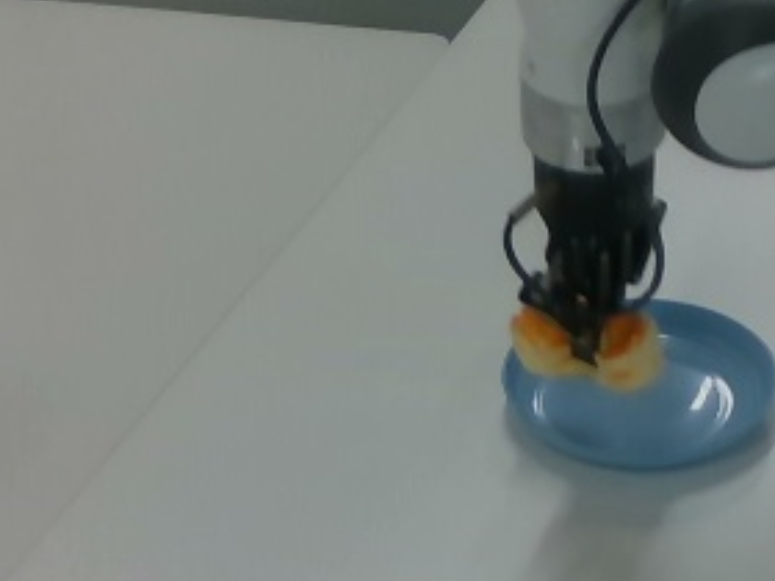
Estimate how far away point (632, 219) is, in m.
1.03
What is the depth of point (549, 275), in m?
1.05
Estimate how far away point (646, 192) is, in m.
1.02
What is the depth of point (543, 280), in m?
1.05
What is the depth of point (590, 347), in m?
1.12
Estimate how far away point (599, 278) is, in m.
1.07
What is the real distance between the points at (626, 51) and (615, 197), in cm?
10.3
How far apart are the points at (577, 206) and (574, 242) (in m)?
0.03
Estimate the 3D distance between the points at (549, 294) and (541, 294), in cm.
0.5
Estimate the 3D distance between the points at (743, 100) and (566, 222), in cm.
20.7
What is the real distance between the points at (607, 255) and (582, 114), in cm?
12.7
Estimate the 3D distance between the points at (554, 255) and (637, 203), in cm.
6.3
